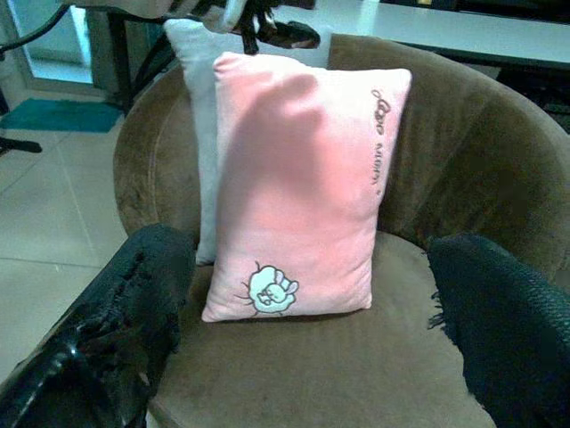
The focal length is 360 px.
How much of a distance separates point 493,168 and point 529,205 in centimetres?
8.7

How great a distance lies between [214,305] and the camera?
54.7cm

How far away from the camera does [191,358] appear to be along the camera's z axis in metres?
0.507

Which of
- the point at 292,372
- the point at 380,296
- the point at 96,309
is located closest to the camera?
the point at 96,309

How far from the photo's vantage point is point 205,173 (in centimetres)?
56.4

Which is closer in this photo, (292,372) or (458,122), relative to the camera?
(292,372)

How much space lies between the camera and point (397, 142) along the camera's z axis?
0.710 metres

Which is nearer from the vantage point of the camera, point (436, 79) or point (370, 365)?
point (370, 365)

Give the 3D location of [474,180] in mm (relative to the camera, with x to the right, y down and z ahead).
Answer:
(331, -54, 641)

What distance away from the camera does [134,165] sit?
587 millimetres

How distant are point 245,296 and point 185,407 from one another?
16.1 cm

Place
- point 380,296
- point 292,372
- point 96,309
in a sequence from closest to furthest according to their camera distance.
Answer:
point 96,309 < point 292,372 < point 380,296

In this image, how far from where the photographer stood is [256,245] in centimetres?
53.4

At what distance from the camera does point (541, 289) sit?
68 millimetres

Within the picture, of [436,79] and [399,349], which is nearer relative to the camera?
[399,349]

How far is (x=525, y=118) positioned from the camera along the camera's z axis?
0.599m

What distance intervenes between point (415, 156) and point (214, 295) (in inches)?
17.76

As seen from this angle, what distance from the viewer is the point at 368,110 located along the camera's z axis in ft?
1.722

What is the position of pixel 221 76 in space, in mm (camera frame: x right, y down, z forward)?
(-87, -181, 489)

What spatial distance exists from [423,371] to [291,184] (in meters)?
0.321

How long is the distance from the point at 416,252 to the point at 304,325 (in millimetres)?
303

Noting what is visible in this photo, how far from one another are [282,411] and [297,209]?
26.3cm

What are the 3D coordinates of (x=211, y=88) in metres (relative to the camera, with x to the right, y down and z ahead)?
(-0.110, -0.181, 0.539)
